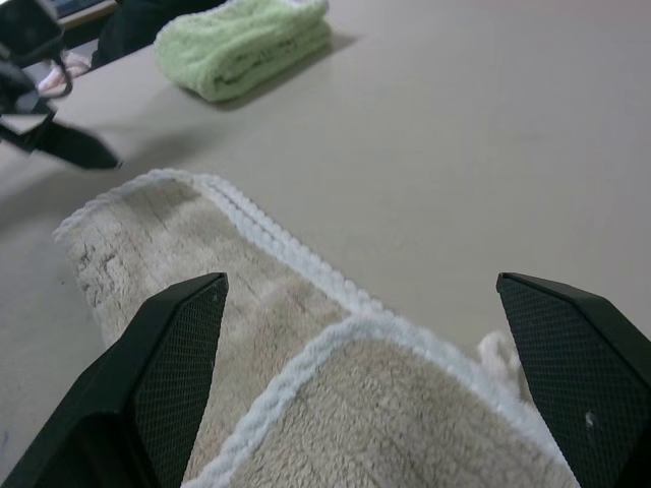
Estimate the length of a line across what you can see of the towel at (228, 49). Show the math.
Physical size ≈ 17.2 cm
Endpoints: (163, 71), (322, 19)
Size in the image = √((322 - 163)² + (71 - 19)²) = 167 px
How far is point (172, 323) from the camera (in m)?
0.070
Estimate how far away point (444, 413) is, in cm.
13.6
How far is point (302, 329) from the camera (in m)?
0.175
